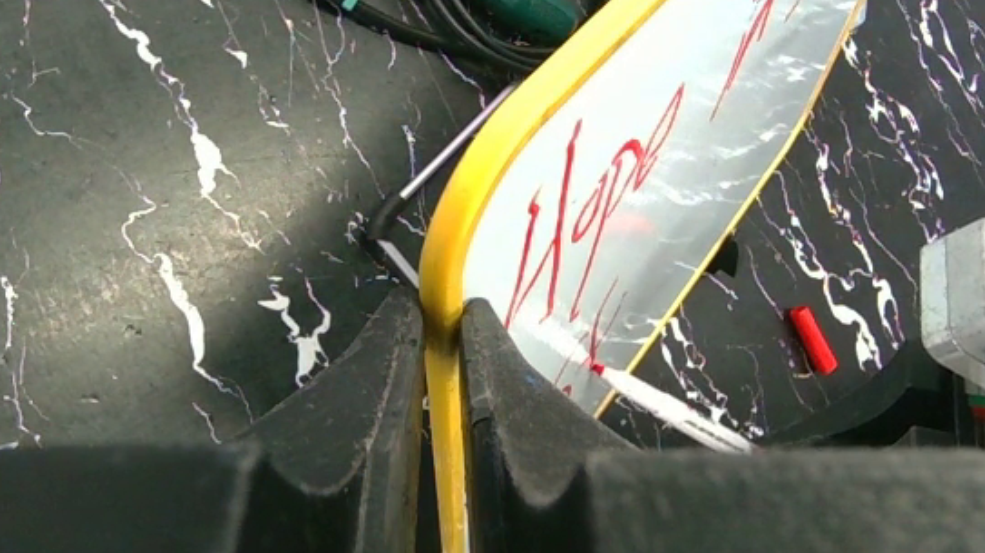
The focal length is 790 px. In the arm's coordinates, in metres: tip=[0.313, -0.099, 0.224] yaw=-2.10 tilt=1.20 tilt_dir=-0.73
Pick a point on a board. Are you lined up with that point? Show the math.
Board: at (617, 97)
Spot straight below the gripper: (215, 373)
Error right in the picture ≈ 0.027 m
Error up in the picture ≈ 0.040 m
Picture right, in the arm's axes = (cos(yaw), sin(yaw)) = (cos(-2.10), sin(-2.10)) = (-0.505, -0.863)
Picture up, in the arm's axes = (-sin(yaw), cos(yaw)) = (0.863, -0.505)
Move = error right * picture right + error up * picture up = 0.027 * (-0.505, -0.863) + 0.040 * (0.863, -0.505) = (0.021, -0.044) m
New position = tip + move = (0.313, -0.099) + (0.021, -0.044) = (0.334, -0.143) m
Length of the move = sqrt(0.021^2 + (-0.044)^2) = 0.049 m
Lined up (within 0.02 m)? 0.049 >= 0.02, so no
